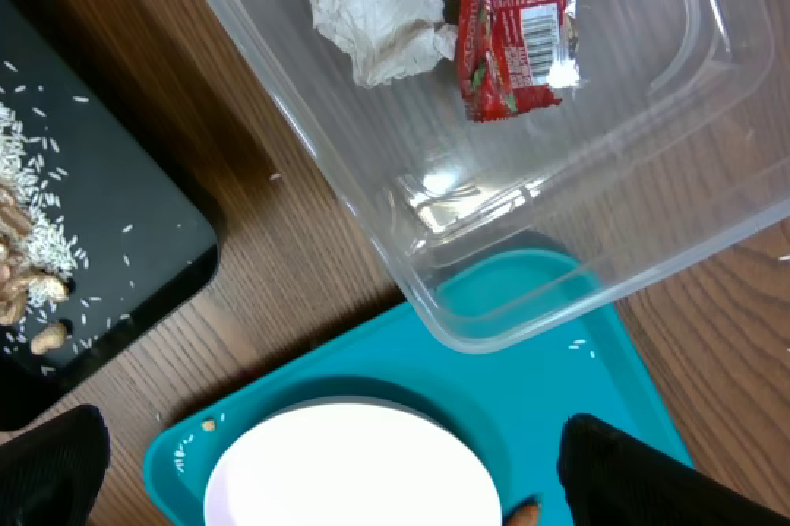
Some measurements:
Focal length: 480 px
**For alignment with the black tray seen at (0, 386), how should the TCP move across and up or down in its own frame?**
It's 19.9 centimeters to the left and 11.7 centimeters down in the gripper's frame.

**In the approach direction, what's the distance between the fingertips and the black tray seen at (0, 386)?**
14.8 centimeters in the pointing direction.

